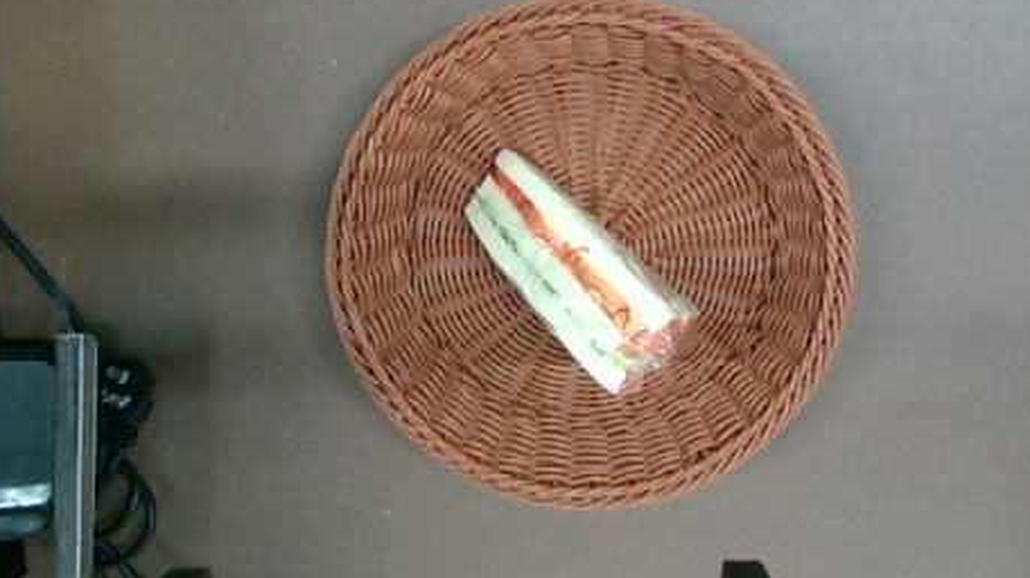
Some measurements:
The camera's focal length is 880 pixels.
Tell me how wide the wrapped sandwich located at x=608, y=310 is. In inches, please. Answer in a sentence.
I'd put it at 2.1 inches.
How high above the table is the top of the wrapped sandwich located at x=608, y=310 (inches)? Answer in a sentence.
It reaches 5.0 inches.
